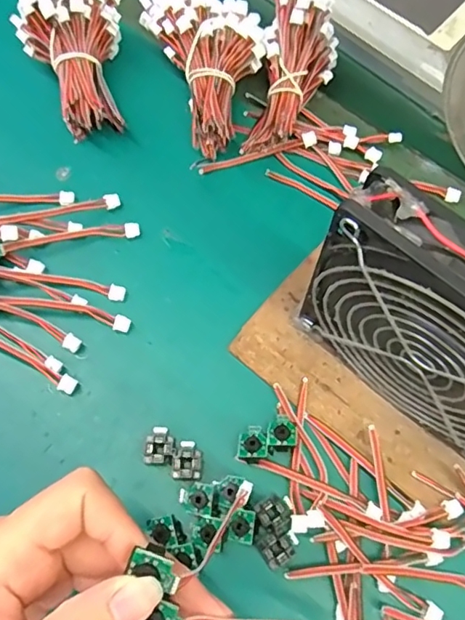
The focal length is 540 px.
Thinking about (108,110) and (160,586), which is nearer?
(160,586)

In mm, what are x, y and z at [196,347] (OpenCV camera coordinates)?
(-19, 21, 297)

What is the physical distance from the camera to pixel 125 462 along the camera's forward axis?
27.7cm

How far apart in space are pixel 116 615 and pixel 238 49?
0.31 metres

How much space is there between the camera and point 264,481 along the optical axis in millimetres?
272

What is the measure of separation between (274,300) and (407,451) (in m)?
0.11

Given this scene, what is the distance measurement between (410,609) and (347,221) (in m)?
0.18

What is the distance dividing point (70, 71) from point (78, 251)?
4.35 inches

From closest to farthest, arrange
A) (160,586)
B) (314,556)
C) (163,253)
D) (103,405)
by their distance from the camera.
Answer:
(160,586) < (314,556) < (103,405) < (163,253)

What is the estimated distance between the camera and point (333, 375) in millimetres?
292

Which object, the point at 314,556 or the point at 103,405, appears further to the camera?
the point at 103,405

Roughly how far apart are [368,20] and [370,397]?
0.26m

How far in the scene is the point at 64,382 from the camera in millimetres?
285

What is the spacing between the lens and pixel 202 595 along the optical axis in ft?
0.63

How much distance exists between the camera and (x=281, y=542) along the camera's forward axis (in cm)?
26.0

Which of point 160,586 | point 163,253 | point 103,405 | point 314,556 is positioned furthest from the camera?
point 163,253

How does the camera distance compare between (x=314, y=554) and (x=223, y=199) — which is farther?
(x=223, y=199)

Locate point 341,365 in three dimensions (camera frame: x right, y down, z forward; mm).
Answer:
(59, 30, 293)

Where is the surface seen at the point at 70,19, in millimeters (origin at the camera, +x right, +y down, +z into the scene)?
(-97, -175, 331)

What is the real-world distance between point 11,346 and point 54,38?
0.621ft

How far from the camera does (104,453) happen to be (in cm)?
28.0

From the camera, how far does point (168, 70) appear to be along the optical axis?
0.37m

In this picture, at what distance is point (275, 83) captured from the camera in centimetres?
33.8
